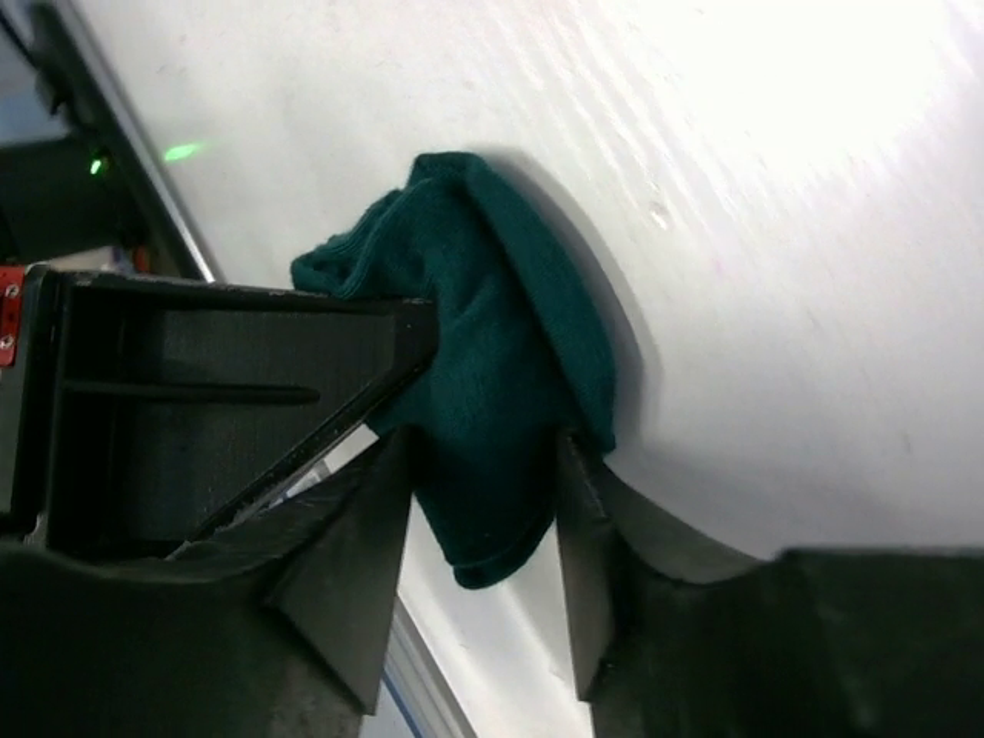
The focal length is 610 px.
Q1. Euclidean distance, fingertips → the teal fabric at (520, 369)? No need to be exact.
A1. 1 inch.

